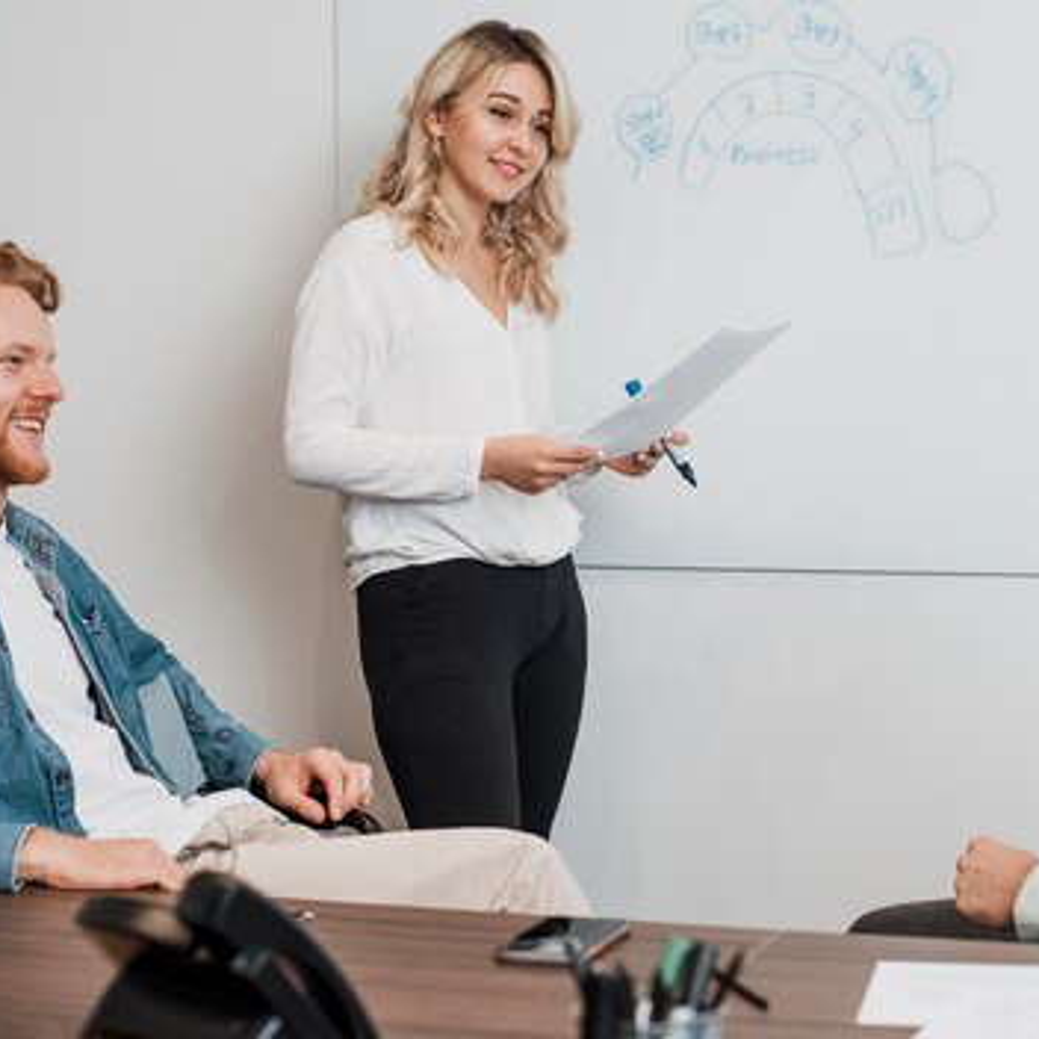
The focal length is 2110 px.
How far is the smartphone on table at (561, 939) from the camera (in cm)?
180.8
